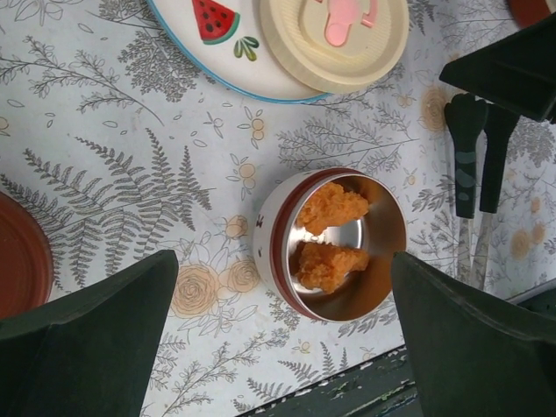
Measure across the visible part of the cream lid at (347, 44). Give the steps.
Physical span ≈ 11.0 cm
Opposite edges: (267, 44), (405, 44)
Span in pixels = 405 − 267 = 138 px
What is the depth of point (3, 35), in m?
0.214
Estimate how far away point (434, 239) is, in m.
0.394
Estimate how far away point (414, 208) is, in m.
0.377
